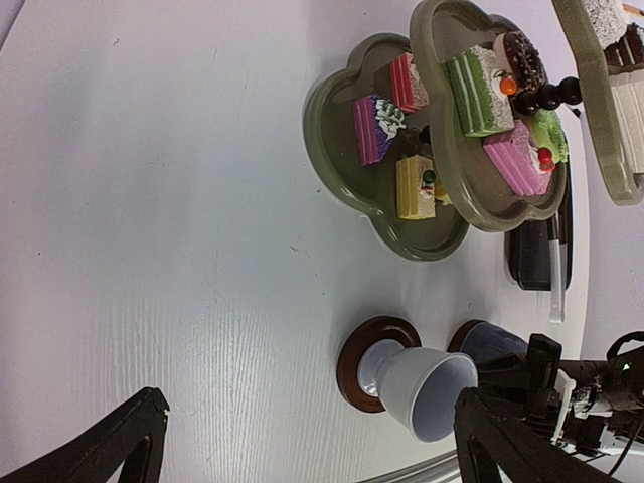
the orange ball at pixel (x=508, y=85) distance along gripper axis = 17.1 centimetres
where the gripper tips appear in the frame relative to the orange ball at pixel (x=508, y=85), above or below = below
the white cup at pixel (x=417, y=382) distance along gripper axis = 11.6 centimetres
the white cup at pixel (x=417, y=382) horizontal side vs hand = right
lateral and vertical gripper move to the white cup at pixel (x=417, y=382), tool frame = right: 8.5 centimetres, down: 12.7 centimetres
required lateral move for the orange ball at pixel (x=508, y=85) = right
